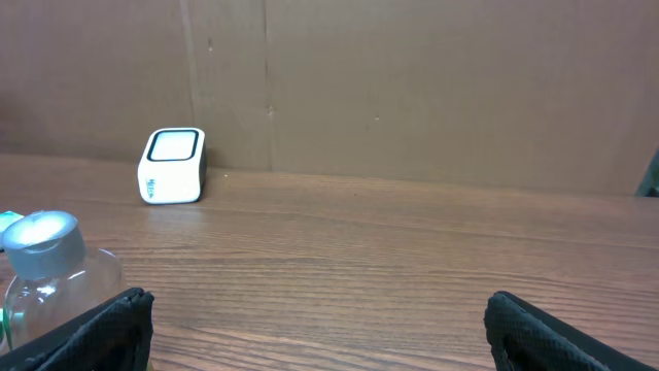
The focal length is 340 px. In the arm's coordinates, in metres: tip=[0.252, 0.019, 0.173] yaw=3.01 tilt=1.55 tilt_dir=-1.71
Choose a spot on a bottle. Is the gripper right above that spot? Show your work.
Bottle: pixel (69, 276)
Going straight down, the gripper lands: below the image
Error right in the image ≈ -0.137 m
Error up in the image ≈ 0.069 m
Image right, in the arm's axes = (cos(yaw), sin(yaw)) = (cos(3.01), sin(3.01)) = (-0.991, 0.131)
Image up, in the arm's axes = (-sin(yaw), cos(yaw)) = (-0.131, -0.991)
Move = error right × image right + error up × image up = -0.137 × (-0.991, 0.131) + 0.069 × (-0.131, -0.991) = (0.127, -0.086) m
Goal = tip + move = (0.252, 0.019) + (0.127, -0.086) = (0.379, -0.067) m
Length of the move = √(0.127² + (-0.086)²) = 0.153 m
Lined up (within 0.02 m)? 0.153 ≥ 0.02, so no
